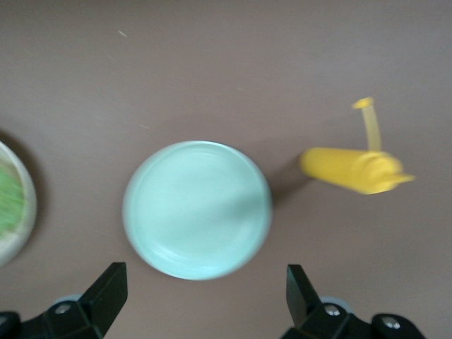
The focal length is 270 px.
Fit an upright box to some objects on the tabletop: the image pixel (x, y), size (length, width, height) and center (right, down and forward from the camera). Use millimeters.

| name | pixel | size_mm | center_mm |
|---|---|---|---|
| yellow squeeze bottle | [372, 171] | [154, 89, 155] | [189, -42, 360] |
| light turquoise plate | [192, 210] | [203, 202, 24] | [-35, 59, 397] |

